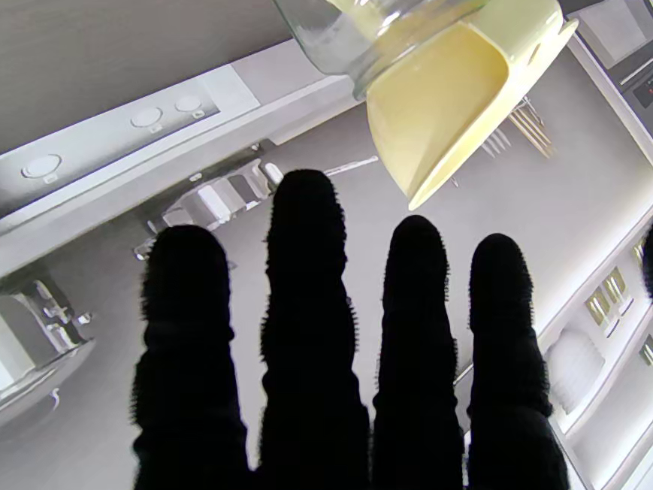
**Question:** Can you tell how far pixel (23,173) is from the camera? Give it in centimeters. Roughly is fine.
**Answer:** Maybe 41 cm.

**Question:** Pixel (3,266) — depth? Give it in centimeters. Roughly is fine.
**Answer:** Pixel (3,266) sits about 39 cm away.

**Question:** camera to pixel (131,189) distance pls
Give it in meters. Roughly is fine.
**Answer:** It's 0.42 m away.

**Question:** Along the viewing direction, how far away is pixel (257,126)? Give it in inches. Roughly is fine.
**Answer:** It's 18 in away.

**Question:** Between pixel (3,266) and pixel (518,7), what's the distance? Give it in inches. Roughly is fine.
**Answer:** Just about 17 in.

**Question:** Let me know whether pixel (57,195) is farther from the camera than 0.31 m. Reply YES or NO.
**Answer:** YES

